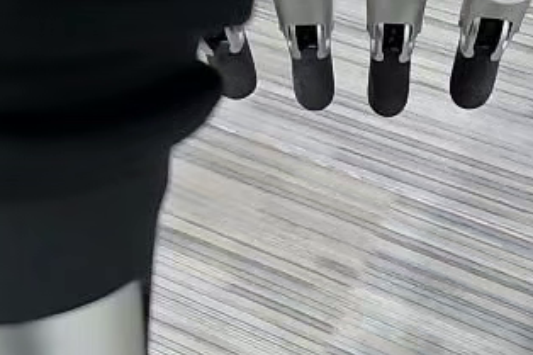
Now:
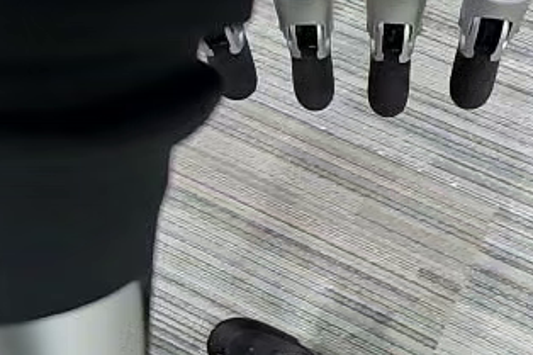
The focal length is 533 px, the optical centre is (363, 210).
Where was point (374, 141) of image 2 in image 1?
[276, 136]
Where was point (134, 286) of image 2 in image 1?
on the gripper
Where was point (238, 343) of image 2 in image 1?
hidden
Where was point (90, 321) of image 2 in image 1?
on the gripper
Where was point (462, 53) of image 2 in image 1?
on the gripper
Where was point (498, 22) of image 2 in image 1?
on the gripper
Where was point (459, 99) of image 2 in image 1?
on the gripper
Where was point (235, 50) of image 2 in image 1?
on the gripper
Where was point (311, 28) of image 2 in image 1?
on the gripper
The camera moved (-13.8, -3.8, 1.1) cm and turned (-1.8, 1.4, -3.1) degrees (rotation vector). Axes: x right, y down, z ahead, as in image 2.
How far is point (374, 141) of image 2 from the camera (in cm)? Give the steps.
In image 1: (276, 136)
Lens distortion: small
Without the rotation = (276, 136) rotated by (1.8, -1.4, 3.1) degrees = (267, 114)
Parallax in x = 267 - 374 = -107 px
Pixels from centre = 267 - 363 = -96 px
Depth = (focal length * move right - pixels from centre * move ahead) / parallax = (533 * (-13.8) - (-96) * 1.1) / (-107) = (-7355.4 - (-105.6)) / (-107) = -7249.8 / (-107) = 67.8 cm
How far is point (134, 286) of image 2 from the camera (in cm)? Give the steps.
In image 1: it moves with the camera, so can't triangulate
Estimated depth: about 7.2 cm
